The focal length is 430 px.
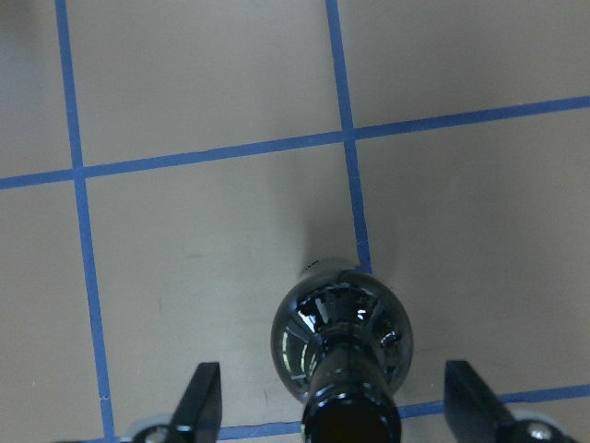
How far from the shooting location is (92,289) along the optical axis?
14.76 inches

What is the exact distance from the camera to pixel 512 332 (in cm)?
35.9

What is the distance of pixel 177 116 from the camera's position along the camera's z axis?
373 millimetres

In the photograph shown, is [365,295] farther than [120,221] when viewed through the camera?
No

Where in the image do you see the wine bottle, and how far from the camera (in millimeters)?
(341, 323), 187 millimeters

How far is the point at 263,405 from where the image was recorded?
367 mm

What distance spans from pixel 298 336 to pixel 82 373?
0.27 m

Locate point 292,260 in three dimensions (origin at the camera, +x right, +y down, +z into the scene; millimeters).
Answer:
(-5, 34, 367)

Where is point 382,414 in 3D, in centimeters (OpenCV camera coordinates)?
(2.3, 5.5, 12.0)

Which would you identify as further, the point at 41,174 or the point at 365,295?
the point at 41,174

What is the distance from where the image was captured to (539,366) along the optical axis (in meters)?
0.36

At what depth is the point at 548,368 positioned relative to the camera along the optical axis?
14.07 inches

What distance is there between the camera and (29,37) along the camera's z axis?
1.246 feet

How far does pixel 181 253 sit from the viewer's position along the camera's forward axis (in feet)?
1.22

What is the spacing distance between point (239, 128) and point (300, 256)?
0.403 ft

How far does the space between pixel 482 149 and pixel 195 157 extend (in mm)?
246

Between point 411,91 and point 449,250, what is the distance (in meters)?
0.14
